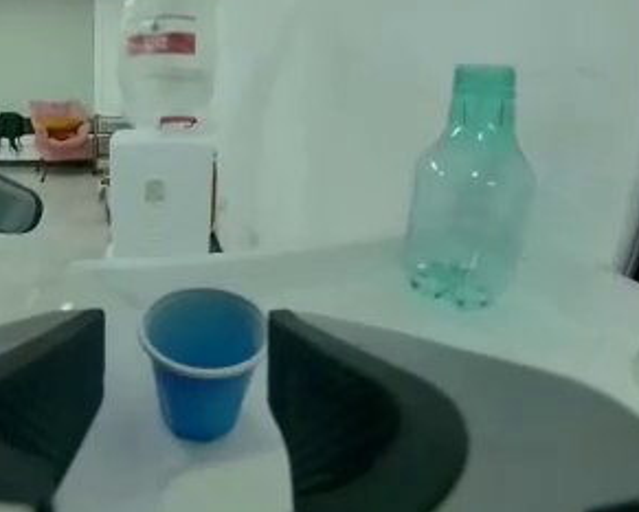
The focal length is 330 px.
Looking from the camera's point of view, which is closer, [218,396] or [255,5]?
[218,396]

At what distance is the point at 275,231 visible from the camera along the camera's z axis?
119.2 centimetres

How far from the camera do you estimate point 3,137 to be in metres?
2.504

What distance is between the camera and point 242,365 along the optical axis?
0.170 metres

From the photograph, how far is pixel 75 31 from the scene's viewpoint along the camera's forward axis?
2.502 metres

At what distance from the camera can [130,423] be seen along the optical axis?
19.0cm

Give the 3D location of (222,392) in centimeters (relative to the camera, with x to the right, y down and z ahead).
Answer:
(-4.5, 7.2, 17.3)

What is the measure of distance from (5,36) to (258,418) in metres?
4.648

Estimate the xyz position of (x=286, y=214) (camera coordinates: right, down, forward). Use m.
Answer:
(-0.102, -0.131, 1.098)

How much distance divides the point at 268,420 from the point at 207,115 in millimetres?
832

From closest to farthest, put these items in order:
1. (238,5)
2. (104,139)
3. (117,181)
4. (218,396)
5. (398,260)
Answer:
(218,396) → (398,260) → (117,181) → (238,5) → (104,139)

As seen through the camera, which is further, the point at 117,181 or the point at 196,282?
the point at 117,181

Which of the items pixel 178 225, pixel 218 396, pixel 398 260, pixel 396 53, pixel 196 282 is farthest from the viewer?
pixel 178 225

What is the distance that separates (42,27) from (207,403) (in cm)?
447.7

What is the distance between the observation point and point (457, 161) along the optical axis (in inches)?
13.54

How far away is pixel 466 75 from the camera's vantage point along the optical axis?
12.82 inches

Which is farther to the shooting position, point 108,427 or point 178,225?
point 178,225

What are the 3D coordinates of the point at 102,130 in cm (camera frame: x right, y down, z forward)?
(-237.7, -132.5, 299.2)

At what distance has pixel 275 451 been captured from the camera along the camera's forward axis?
0.670 feet

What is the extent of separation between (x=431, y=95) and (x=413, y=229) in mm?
276

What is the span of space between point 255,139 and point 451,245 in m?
1.084

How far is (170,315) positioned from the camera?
196 millimetres

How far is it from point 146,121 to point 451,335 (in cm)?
80.9
